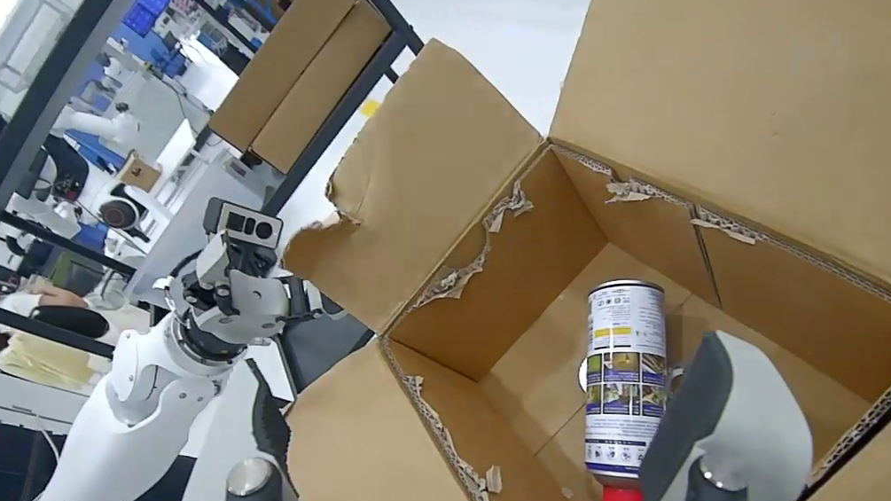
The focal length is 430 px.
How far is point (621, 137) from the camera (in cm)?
30.4
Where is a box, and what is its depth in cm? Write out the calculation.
Position in the image: (363, 31)
Edges: (267, 160), (376, 11)
Span in pixels = sqrt((376 - 267)^2 + (160 - 11)^2) = 185 px
Real span: about 28.8 cm
Distance from the camera = focal length * real span / span in pixels = 430 * 28.8 / 185 = 66.9 cm
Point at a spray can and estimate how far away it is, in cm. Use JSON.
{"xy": [627, 356], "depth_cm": 32.9}
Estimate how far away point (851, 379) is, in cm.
29.2
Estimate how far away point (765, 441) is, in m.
0.078
